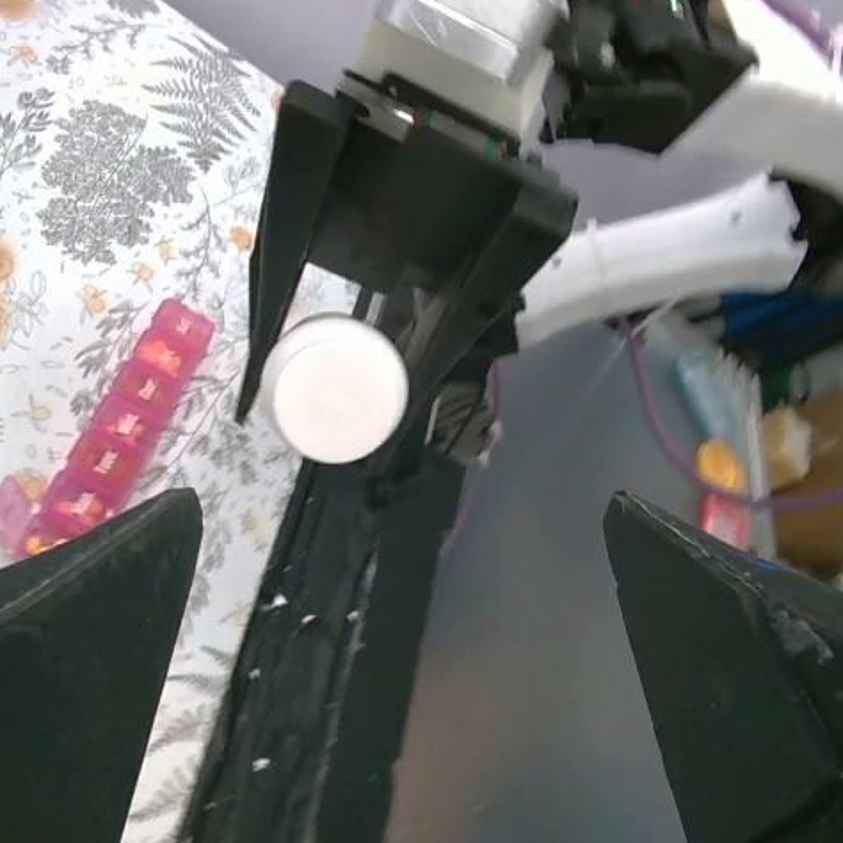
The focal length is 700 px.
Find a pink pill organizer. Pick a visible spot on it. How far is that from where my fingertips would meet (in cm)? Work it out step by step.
Where the fingertips would meet: pixel (402, 507), depth ~ 14.9 cm
Pink pill organizer: pixel (123, 436), depth ~ 42.5 cm
Ahead = object depth - fingertip depth = 42.5 - 14.9 = 27.6 cm
Right of the fingertips ~ -17.3 cm
Down from the fingertips ~ -0.9 cm
Total distance = sqrt(ahead**2 + right**2 + down**2) = sqrt(27.6**2 + (-17.3)**2 + (-0.9)**2) = 32.6 cm
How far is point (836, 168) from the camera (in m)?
0.375
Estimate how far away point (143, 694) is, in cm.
11.9
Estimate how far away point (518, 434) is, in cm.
66.1
